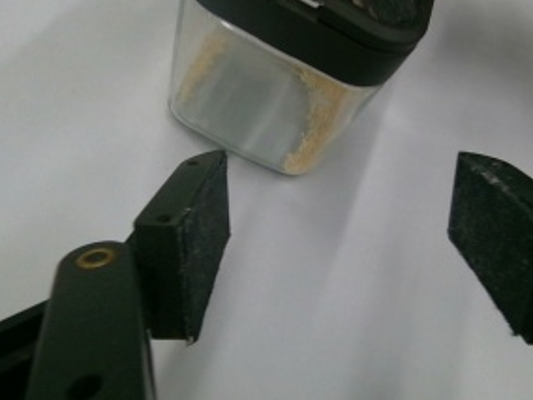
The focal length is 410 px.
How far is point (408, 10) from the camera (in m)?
0.114
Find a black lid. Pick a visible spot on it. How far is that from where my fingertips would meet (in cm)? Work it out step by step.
Where the fingertips would meet: at (336, 181), depth ≈ 11.2 cm
Black lid: at (353, 36), depth ≈ 11.0 cm
Forward = object depth - fingertip depth = 11.0 - 11.2 = -0.2 cm
Right of the fingertips ≈ 0.5 cm
Down from the fingertips ≈ -3.9 cm
Total distance = √(forward² + right² + down²) = √((-0.2)² + 0.5² + (-3.9)²) = 3.9 cm
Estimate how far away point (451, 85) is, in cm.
25.4
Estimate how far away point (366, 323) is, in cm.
16.6
